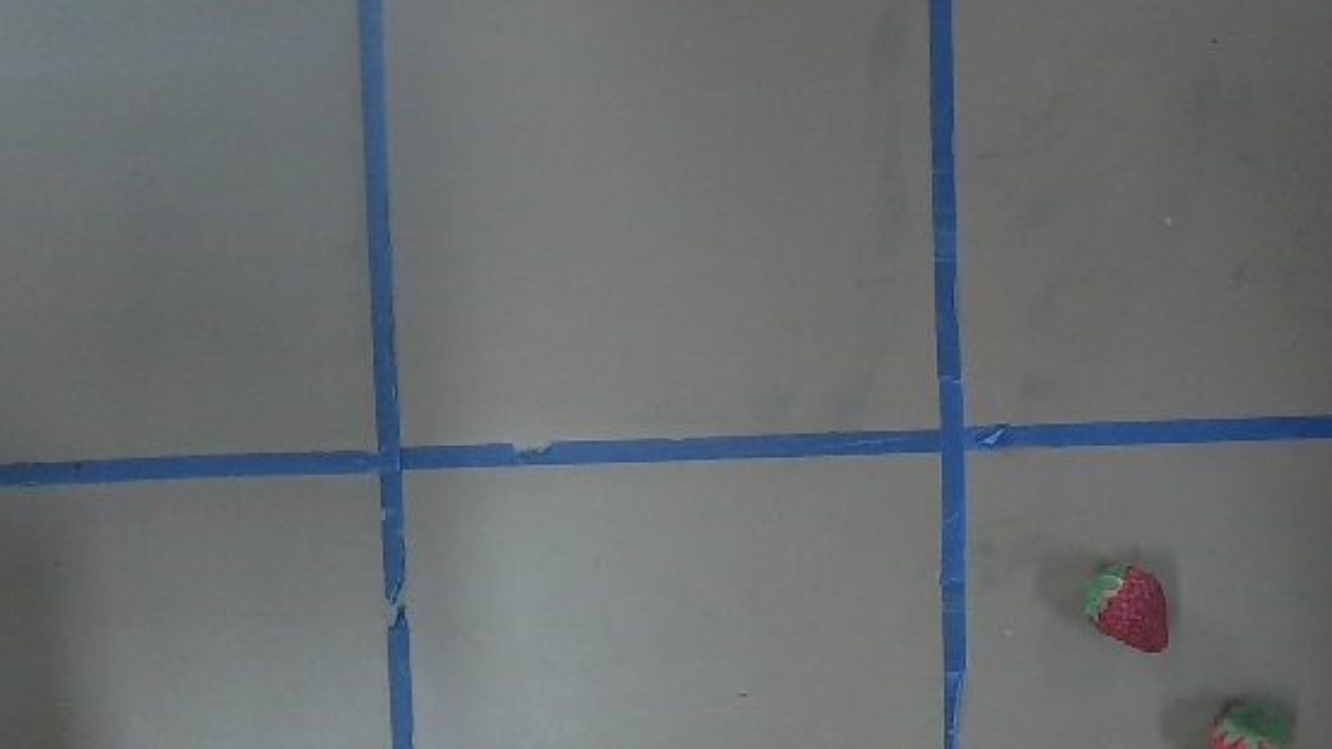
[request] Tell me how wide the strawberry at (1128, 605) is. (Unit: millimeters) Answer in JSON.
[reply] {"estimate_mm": 32}
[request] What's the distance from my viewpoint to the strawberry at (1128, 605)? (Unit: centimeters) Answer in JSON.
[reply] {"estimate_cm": 45.7}
